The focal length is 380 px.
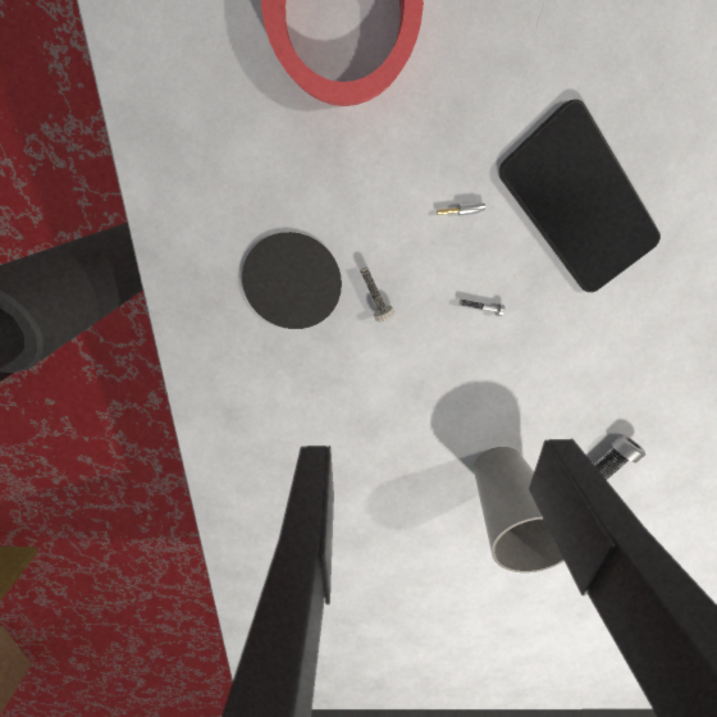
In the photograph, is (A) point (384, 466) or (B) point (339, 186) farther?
(A) point (384, 466)

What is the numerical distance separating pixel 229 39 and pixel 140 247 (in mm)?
170

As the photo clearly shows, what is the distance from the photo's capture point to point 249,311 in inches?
13.93

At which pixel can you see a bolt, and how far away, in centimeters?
[378, 301], 33.8 centimeters

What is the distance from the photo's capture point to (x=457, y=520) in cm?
50.1

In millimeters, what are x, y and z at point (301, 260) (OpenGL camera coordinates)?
(-49, 84, -328)

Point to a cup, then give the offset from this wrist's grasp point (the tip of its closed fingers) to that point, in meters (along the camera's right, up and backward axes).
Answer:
(510,510), offset (0.119, -0.109, -0.240)

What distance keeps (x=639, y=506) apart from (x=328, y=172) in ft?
1.804

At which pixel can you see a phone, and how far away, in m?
(580, 197), 0.304 m

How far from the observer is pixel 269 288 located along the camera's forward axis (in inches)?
13.36

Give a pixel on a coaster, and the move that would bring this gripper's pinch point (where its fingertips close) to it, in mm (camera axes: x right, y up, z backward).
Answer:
(292,281), offset (-82, 103, -216)

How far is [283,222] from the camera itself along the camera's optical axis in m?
0.316

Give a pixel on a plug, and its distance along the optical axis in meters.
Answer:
[464,209], 0.305 meters

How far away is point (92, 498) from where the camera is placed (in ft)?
5.548

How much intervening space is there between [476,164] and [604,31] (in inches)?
4.36

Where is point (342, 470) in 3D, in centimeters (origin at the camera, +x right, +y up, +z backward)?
(-1.9, -13.3, -45.3)

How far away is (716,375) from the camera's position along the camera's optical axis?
0.398 m

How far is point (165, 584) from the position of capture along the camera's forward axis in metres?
2.010

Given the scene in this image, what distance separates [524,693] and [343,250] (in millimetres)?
931

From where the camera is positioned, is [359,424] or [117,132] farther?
[359,424]

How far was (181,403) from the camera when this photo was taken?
0.402 meters

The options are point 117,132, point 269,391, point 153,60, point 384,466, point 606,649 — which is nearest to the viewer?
point 153,60
